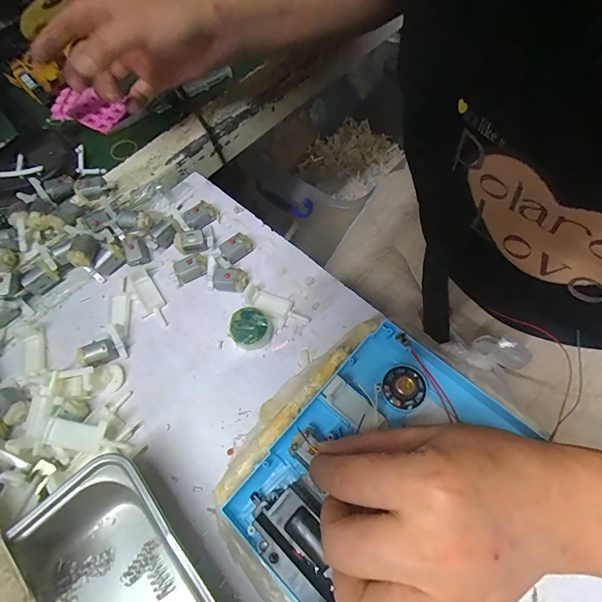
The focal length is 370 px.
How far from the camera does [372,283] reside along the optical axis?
1.268ft

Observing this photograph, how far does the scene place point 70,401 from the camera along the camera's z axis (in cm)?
27.6

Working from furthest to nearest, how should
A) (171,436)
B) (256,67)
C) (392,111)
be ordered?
(392,111) → (256,67) → (171,436)

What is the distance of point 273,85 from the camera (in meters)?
0.435

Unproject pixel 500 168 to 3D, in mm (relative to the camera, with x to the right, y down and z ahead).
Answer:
(106, -70, 194)

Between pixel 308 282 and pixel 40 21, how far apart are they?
563 mm

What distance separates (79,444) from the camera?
259mm

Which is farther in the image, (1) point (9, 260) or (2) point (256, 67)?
(2) point (256, 67)

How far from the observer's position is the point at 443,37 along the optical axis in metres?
0.342

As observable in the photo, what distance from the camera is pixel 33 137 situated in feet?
1.387

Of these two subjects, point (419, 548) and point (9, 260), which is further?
point (9, 260)

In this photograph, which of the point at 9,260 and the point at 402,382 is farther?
the point at 9,260

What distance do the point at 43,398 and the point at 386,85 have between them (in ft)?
3.774

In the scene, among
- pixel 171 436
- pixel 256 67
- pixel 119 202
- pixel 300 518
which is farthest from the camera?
pixel 256 67

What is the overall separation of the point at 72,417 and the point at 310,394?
182 mm

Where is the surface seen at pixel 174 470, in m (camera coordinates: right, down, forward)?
(-0.093, 0.124, 0.268)

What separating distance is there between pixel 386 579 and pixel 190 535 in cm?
15.6

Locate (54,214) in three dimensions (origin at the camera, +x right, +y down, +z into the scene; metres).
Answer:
(-0.226, -0.079, 0.334)

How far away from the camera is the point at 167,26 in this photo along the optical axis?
28.1 cm

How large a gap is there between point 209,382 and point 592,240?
0.867ft

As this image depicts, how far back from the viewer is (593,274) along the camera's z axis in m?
0.203

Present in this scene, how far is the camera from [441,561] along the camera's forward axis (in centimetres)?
14.2

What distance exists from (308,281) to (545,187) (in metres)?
0.190
